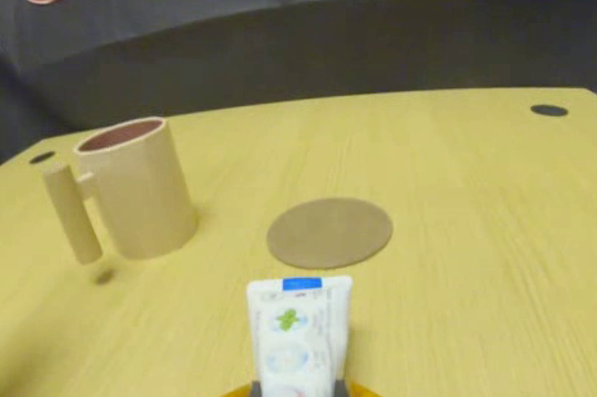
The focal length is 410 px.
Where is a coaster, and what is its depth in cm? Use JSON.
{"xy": [331, 233], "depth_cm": 30.3}
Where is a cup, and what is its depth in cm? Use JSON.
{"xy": [131, 179], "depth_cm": 27.4}
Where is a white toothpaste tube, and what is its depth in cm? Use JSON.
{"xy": [301, 304], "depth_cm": 15.3}
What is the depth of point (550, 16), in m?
0.51
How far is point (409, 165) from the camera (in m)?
0.39
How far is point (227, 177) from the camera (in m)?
0.42
